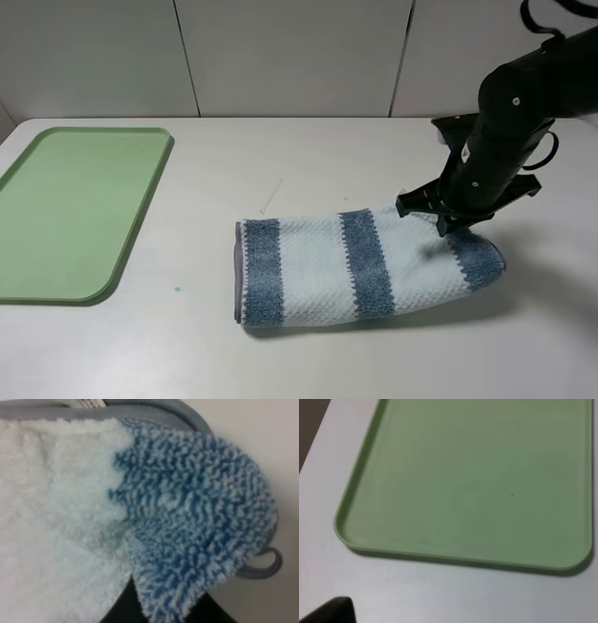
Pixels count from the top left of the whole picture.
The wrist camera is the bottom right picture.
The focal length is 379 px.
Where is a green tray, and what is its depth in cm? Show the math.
Location: (483, 468)
Endpoints: (351, 474), (592, 474)
Size in pixels = 592 - 351 = 241 px
Real size: about 27.0 cm
Distance from the camera = focal length * real size / size in pixels = 379 * 27.0 / 241 = 42.5 cm
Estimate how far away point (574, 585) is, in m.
0.366
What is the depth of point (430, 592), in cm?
36.3
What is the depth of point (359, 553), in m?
0.385
